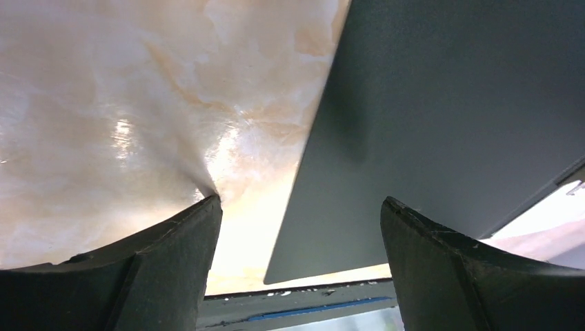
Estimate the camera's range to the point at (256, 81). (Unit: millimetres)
103 millimeters
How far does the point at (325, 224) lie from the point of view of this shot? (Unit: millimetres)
203 millimeters
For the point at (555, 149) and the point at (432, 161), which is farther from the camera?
the point at (555, 149)
